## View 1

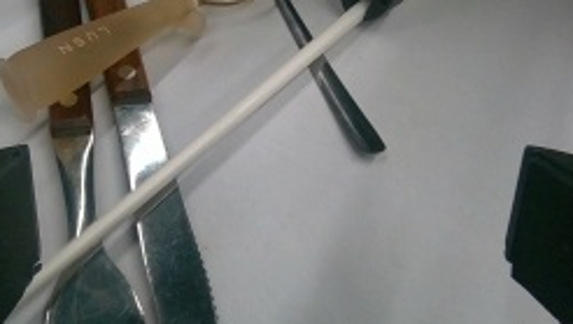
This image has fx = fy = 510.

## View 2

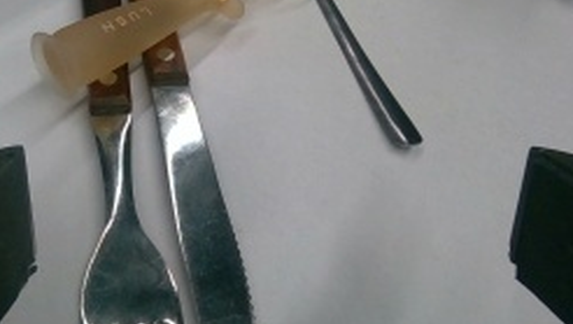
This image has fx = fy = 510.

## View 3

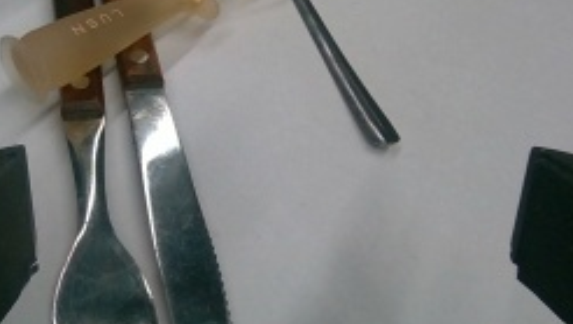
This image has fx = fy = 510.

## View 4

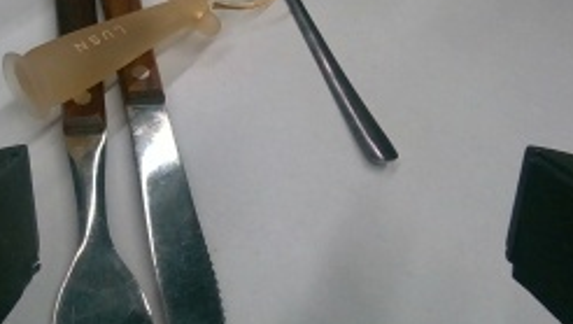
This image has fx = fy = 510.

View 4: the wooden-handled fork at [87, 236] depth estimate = 13.3 cm.
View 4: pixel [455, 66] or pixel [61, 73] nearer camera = Pixel [61, 73].
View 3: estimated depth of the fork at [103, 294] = 12.1 cm.
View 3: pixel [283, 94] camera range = 18.0 cm.
